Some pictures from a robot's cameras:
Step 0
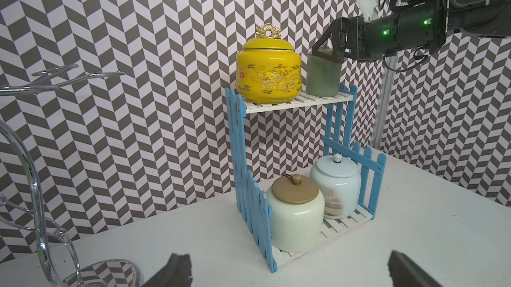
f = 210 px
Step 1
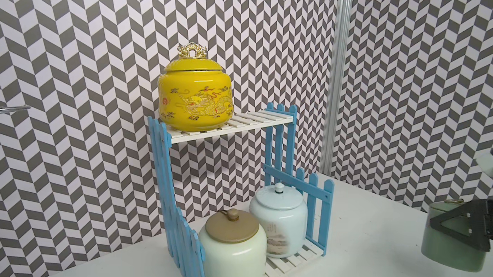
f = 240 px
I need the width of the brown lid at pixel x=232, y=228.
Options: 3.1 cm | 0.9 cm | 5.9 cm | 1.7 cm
5.9 cm
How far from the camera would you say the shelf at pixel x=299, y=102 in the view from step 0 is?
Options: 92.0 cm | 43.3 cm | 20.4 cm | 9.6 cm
43.3 cm
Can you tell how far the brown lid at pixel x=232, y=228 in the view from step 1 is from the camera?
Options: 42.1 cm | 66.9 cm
42.1 cm
